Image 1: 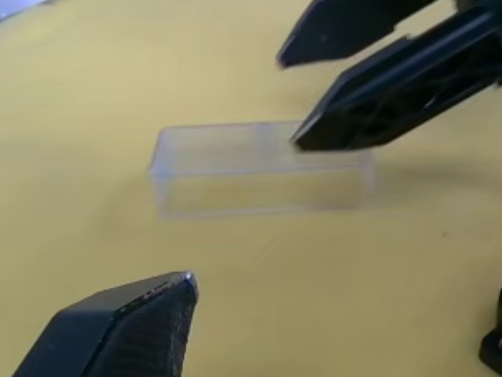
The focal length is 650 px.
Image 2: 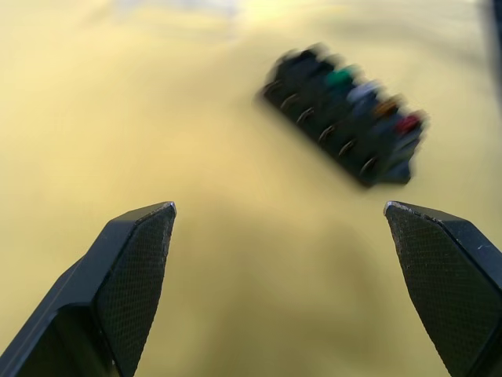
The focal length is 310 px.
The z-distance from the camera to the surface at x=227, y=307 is 4.0 in.
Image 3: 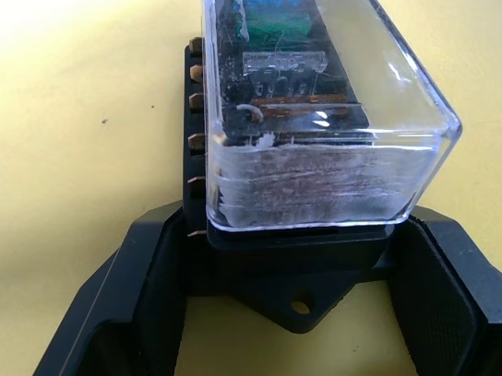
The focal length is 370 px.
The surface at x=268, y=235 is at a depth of 2.9 in.
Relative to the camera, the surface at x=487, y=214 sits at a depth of 4.1 in.
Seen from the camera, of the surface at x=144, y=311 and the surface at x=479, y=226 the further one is the surface at x=479, y=226.
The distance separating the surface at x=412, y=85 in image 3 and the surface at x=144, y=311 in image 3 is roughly 2.5 in.
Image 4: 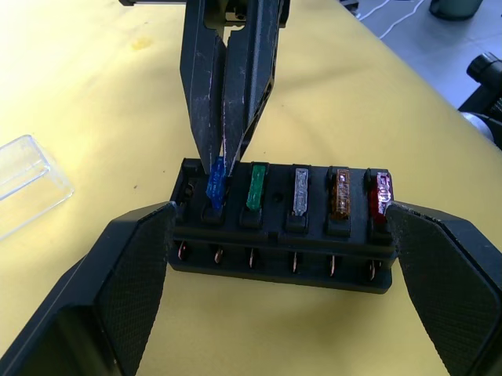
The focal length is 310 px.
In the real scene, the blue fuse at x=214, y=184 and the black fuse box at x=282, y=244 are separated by 1.4 in, point to point.
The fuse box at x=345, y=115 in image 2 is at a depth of 6.7 in.
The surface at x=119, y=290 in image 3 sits 2.4 in from the camera.
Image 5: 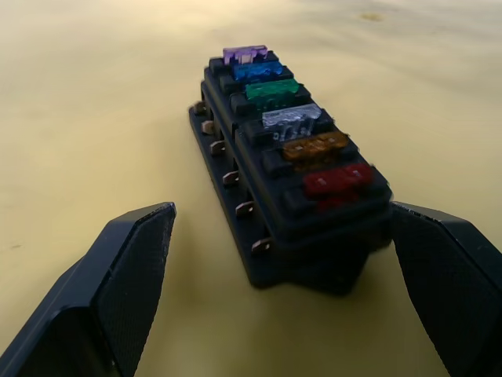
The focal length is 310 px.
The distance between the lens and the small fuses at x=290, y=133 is 4.2 in.
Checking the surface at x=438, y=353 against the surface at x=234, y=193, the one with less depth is the surface at x=438, y=353.
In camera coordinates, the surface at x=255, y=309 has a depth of 3.8 in.
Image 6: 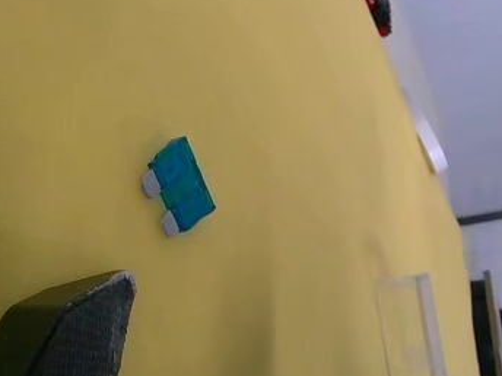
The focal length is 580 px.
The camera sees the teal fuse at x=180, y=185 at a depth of 4.9 in.
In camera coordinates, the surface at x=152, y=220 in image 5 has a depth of 3.3 in.
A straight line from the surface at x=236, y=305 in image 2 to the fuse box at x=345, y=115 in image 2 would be 4.7 in long.
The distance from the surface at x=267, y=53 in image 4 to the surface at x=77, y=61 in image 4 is 8.8 in.
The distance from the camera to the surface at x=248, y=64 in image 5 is 5.3 in.
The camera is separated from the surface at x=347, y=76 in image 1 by 8.9 in.
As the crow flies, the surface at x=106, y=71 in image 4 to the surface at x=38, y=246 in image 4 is 6.0 in.
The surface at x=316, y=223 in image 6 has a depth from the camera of 8.4 in.
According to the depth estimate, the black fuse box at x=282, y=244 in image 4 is 4.6 in from the camera.
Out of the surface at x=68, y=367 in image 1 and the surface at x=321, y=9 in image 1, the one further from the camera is the surface at x=321, y=9 in image 1.
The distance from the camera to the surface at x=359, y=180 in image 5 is 3.6 in.
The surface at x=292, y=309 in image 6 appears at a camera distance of 6.9 in.
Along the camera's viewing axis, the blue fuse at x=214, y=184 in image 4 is 4.6 in out.
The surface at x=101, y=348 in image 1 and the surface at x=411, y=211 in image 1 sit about 8.2 in from each other.
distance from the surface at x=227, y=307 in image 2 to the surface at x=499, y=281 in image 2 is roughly 2.9 in
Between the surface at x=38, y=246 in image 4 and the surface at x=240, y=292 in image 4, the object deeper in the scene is the surface at x=38, y=246 in image 4.
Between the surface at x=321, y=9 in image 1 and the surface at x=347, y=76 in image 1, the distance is 2.3 in.
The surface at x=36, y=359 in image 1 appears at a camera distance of 2.7 in.
